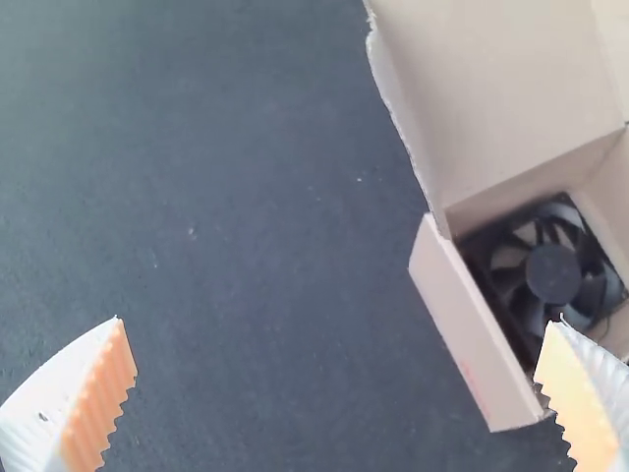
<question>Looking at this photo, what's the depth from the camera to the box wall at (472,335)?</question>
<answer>29.4 centimetres</answer>
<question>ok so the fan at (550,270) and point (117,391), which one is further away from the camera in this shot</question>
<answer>the fan at (550,270)</answer>
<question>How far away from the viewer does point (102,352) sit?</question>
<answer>10.9 centimetres</answer>
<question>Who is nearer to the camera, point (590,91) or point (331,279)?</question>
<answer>point (590,91)</answer>
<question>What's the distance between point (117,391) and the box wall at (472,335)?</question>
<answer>22.0 centimetres</answer>
